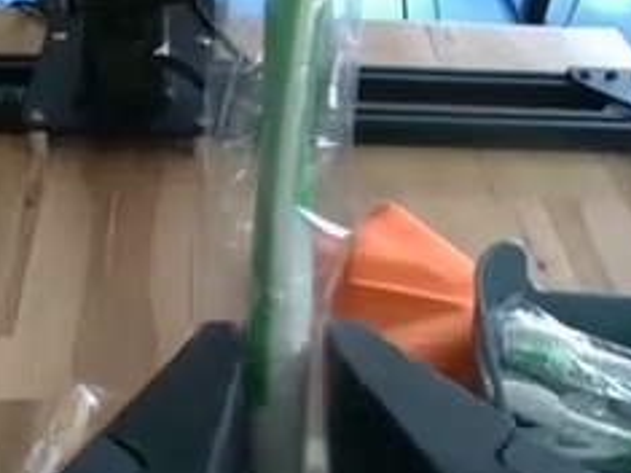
1. Checking: how far is the spot at 439,262 from the spot at 519,41? Give it in millimeters.
315
2. Quick one: depth of the spot at 519,41? Give it in millimeters.
724
3. What distance separates the spot at 621,60 from the camera? Give it in millimeters.
710
4. Guess how far the spot at 170,213 is from the lens. Give it in millimeters.
514
5. The spot at 439,262 vs the spot at 339,372: how much deeper into the scene is the first? Give it in millimeters.
386
6. Which is the closer of the two, the spot at 503,296 or the spot at 436,38?
spot at 503,296
